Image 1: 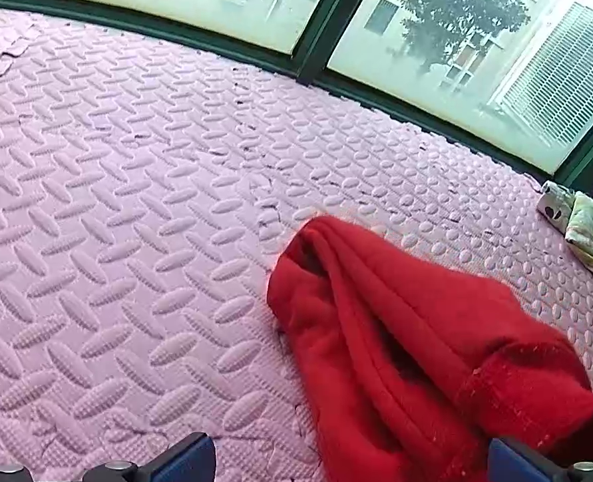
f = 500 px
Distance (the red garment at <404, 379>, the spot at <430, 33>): 69.0 centimetres
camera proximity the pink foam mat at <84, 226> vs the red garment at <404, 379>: The red garment
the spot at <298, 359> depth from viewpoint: 28.1 centimetres
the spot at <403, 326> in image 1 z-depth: 23.2 centimetres
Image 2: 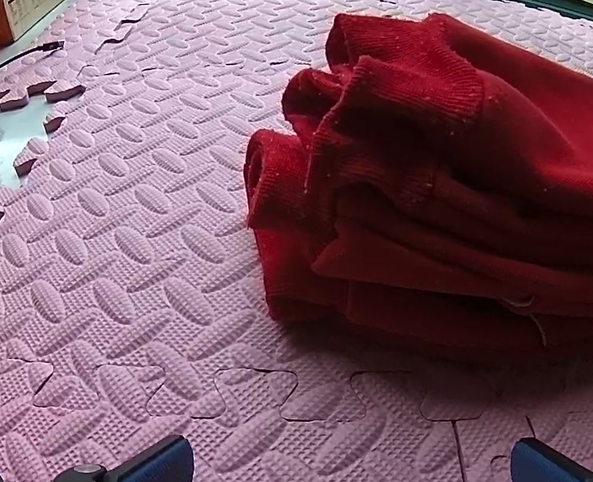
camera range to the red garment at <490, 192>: 16.2 centimetres
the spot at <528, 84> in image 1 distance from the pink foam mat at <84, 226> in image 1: 81.8 centimetres
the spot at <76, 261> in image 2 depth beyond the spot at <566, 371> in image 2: 5.1 centimetres
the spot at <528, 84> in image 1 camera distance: 82.6 centimetres
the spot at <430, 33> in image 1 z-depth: 75.0 centimetres
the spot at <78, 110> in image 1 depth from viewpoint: 42.1 centimetres
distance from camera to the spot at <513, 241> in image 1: 59.8 centimetres
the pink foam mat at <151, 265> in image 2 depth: 23.9 centimetres
